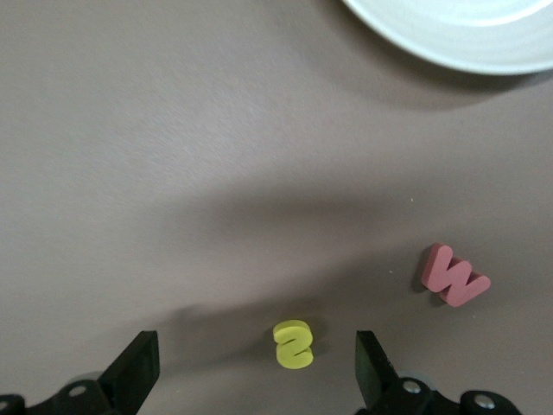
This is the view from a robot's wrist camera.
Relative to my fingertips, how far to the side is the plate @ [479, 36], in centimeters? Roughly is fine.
11 cm to the right, more or less.

